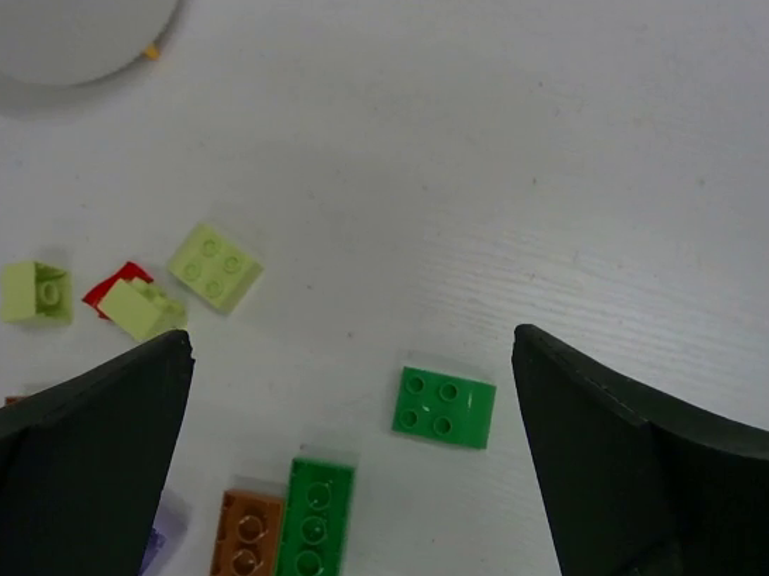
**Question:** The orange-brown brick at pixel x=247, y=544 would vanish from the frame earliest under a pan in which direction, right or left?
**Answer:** right

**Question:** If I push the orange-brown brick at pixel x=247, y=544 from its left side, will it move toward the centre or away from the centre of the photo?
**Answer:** toward the centre

